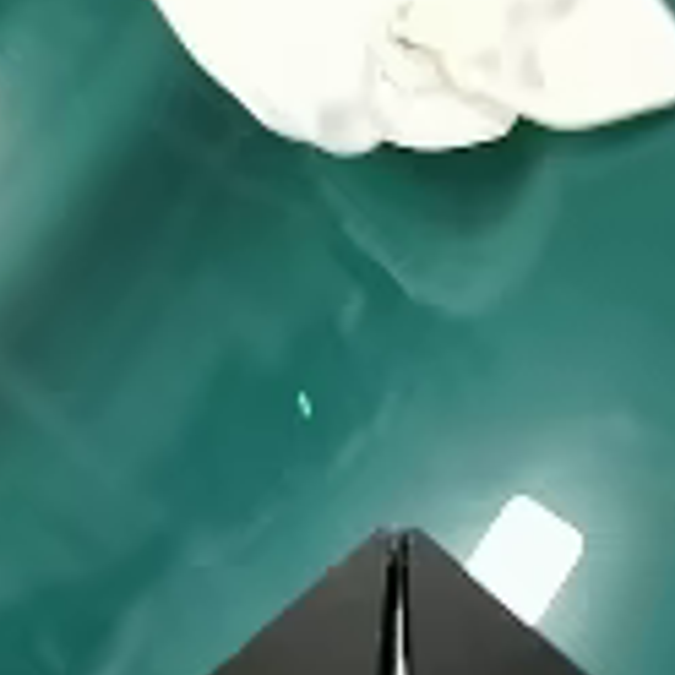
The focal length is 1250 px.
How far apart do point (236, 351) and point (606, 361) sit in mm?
153

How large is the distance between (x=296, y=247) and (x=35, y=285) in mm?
129

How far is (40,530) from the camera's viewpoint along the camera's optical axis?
0.524 metres

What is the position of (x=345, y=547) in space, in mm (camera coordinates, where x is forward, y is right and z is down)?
(474, 3, 80)

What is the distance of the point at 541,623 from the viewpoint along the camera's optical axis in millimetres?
440

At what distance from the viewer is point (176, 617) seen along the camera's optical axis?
489 mm

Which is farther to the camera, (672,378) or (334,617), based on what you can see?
(672,378)

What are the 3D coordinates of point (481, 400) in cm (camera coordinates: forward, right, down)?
(47.4, 5.5, 2.4)

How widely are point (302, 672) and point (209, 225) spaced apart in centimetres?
43.6

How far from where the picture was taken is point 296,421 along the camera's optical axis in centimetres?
49.9

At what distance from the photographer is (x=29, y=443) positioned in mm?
542

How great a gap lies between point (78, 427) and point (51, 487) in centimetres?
2.8

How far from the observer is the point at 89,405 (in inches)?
21.15

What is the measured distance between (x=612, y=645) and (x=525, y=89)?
21.2cm

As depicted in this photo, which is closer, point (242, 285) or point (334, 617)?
point (334, 617)

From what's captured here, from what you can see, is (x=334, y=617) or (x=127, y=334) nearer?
(x=334, y=617)

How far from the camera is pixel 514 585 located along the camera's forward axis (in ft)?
1.463

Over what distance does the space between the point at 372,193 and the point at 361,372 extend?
79 millimetres

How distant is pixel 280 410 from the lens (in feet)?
1.651

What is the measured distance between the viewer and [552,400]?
0.464m

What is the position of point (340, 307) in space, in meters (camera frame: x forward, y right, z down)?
(0.510, 0.001, -0.012)
